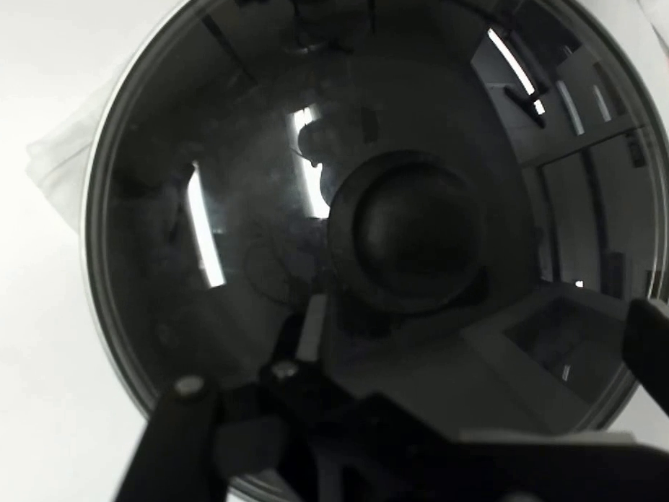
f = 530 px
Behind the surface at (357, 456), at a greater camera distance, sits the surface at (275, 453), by 2.9 centimetres.
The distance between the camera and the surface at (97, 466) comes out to 31.7 centimetres.
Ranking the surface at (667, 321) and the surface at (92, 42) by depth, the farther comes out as the surface at (92, 42).
